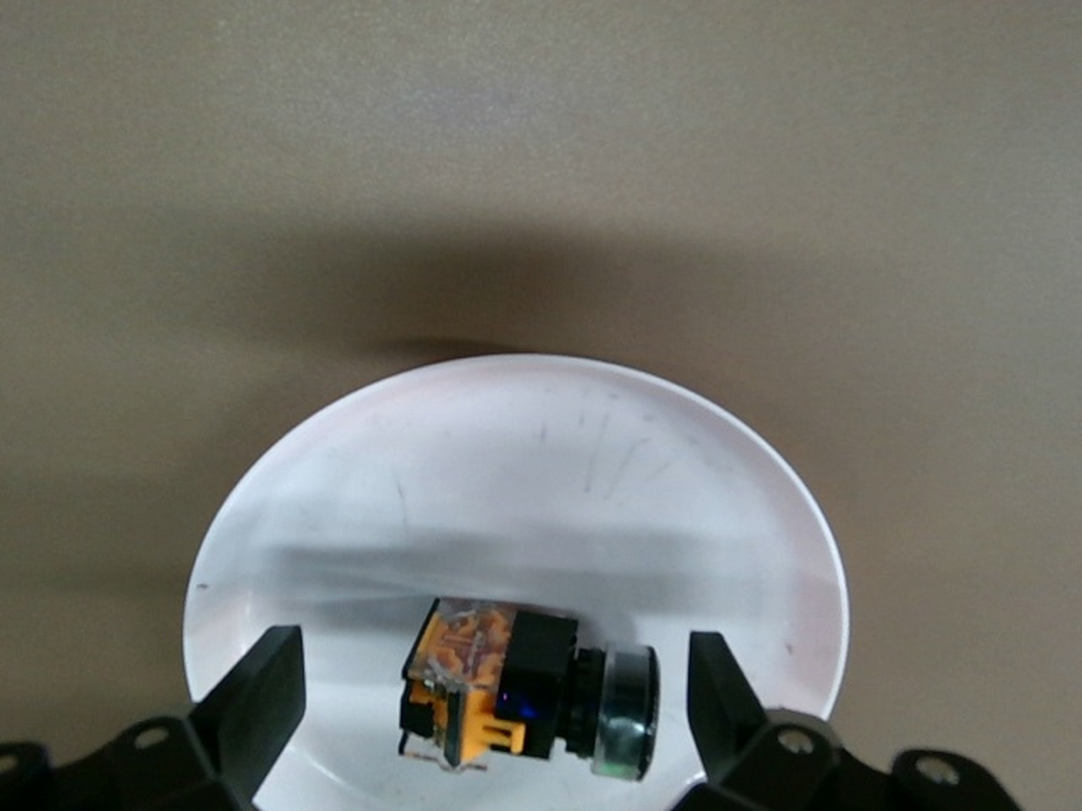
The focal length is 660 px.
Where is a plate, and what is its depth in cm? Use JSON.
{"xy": [572, 485], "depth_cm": 18.4}
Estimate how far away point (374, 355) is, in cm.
17.3
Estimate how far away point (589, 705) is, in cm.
17.0
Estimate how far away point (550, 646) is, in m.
0.18
